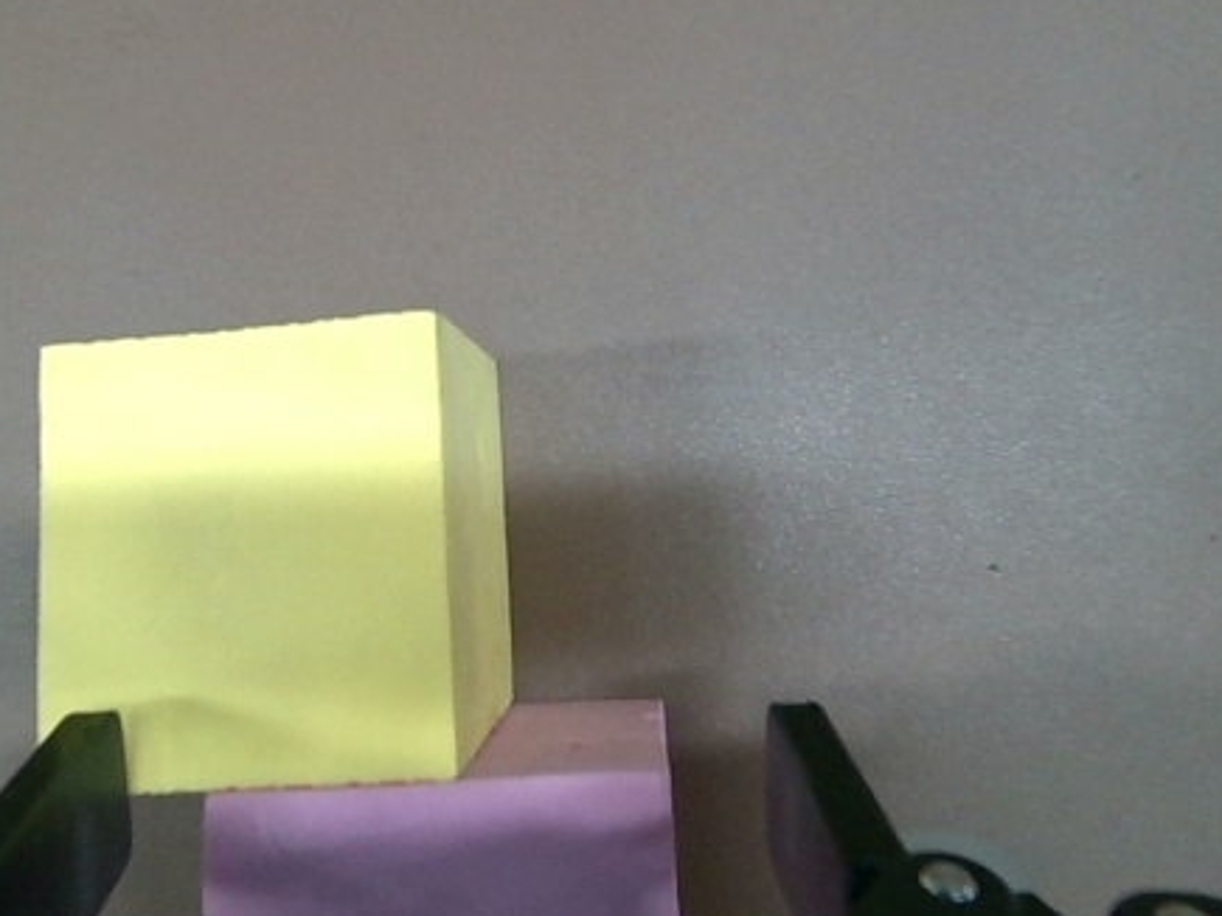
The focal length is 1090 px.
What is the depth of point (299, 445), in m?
0.151
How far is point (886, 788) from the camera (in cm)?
18.8
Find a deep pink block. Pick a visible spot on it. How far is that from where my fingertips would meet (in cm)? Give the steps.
Where the fingertips would meet: at (449, 726), depth ≈ 16.4 cm
Deep pink block: at (518, 880), depth ≈ 14.0 cm
Forward = object depth - fingertip depth = 14.0 - 16.4 = -2.4 cm
Right of the fingertips ≈ 1.0 cm
Down from the fingertips ≈ 1.1 cm
Total distance = √(forward² + right² + down²) = √((-2.4)² + 1.0² + 1.1²) = 2.8 cm
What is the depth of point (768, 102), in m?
0.211
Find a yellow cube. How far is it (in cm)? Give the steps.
Pixel: (273, 538)
Opposite edges: (258, 328), (280, 786)
Size in the image = √((280 - 258)² + (786 - 328)²) = 459 px
Physical size ≈ 6.2 cm
Distance from the camera = focal length · physical size / size in the image = 1090 · 6.2 / 459 = 14.7 cm
